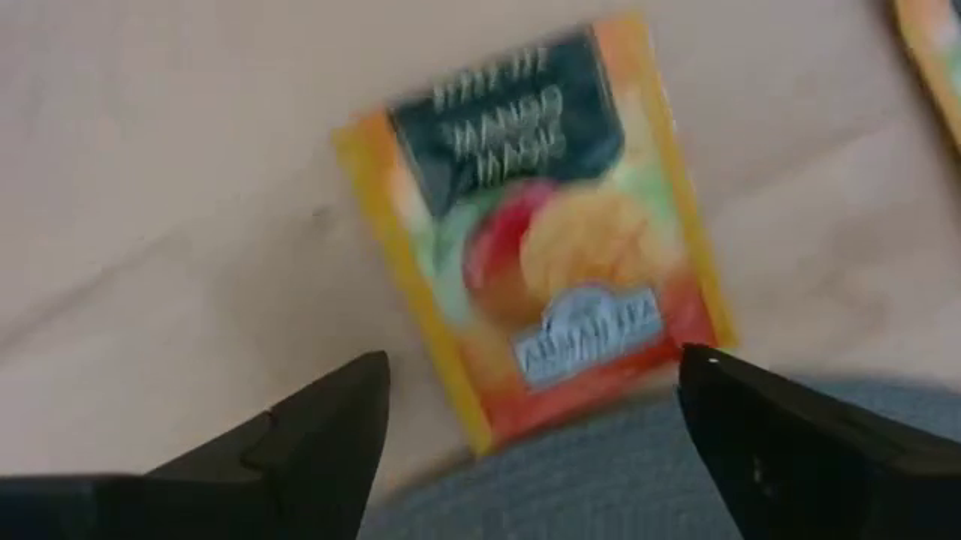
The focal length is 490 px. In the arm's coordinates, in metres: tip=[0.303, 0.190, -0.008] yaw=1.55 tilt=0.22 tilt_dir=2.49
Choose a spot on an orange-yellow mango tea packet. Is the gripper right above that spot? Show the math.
Orange-yellow mango tea packet: pixel (515, 167)
Where the gripper would land: (529, 359)
Error right in the picture ≈ -0.004 m
Error up in the picture ≈ 0.042 m
Picture right, in the arm's axes = (cos(yaw), sin(yaw)) = (cos(1.55), sin(1.55)) = (0.021, 1.000)
Picture up, in the arm's axes = (-sin(yaw), cos(yaw)) = (-1.000, 0.021)
Move = error right × picture right + error up × picture up = -0.004 × (0.021, 1.000) + 0.042 × (-1.000, 0.021) = (-0.042, -0.003) m
Target = tip + move = (0.303, 0.190) + (-0.042, -0.003) = (0.261, 0.187) m
Length of the move = √((-0.042)² + (-0.003)²) = 0.042 m
Lined up (within 0.02 m)? 0.042 ≥ 0.02, so no
